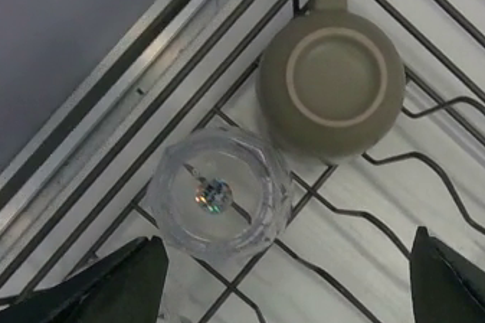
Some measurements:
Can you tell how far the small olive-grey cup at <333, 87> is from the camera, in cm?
21.9 centimetres.
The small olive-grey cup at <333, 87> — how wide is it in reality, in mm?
That'd be about 57 millimetres.
